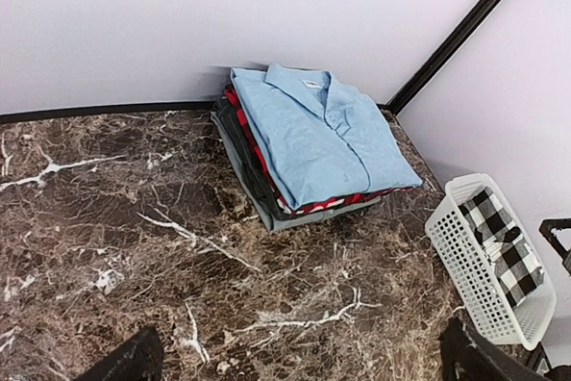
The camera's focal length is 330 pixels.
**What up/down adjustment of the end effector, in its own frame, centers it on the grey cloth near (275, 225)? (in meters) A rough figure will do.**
down 0.16 m

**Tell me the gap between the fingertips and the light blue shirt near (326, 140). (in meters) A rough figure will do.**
0.35 m

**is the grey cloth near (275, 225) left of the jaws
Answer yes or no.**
yes

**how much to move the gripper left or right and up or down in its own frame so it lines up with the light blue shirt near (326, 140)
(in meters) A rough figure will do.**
right 0.04 m; down 0.05 m

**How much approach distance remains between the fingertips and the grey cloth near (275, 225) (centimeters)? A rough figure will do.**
31 cm

